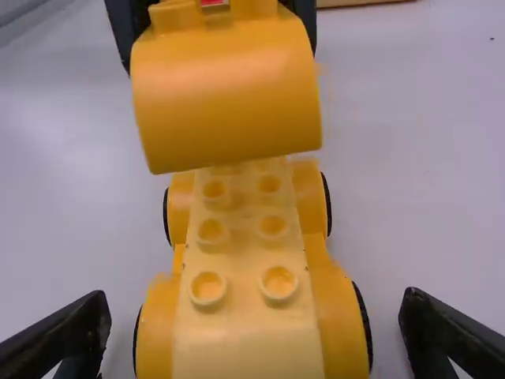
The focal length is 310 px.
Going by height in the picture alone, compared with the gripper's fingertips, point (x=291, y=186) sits higher.
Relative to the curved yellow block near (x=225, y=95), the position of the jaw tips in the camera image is lower.
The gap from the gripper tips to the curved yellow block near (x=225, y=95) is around 6.6 centimeters.
